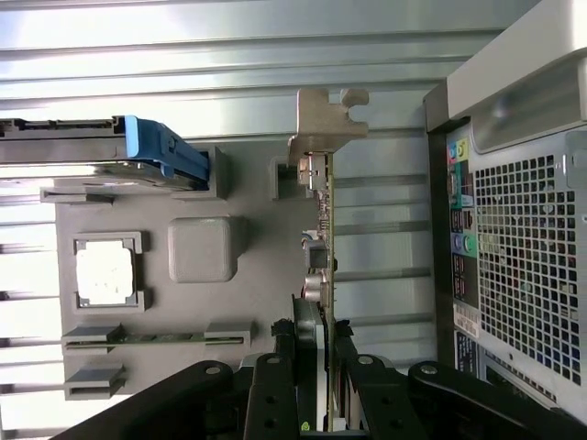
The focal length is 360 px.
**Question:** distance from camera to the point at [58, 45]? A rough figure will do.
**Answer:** Depth: 30 centimeters.

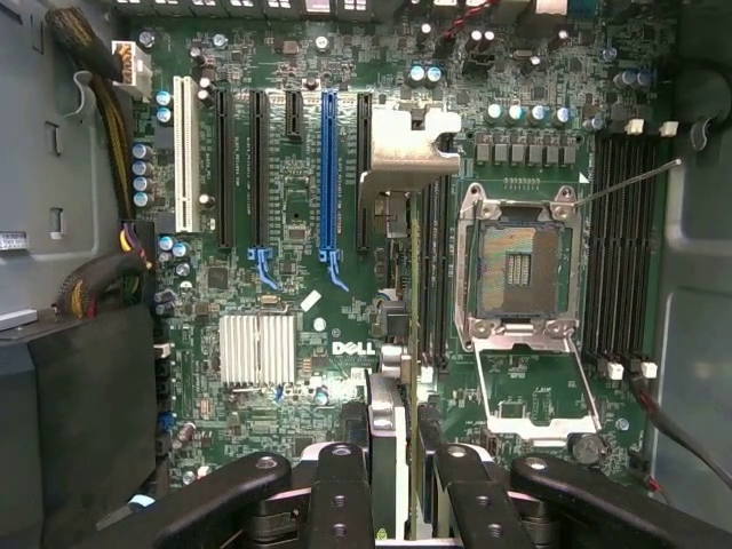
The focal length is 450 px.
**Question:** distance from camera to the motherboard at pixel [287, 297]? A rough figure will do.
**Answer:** Depth: 27 centimeters.

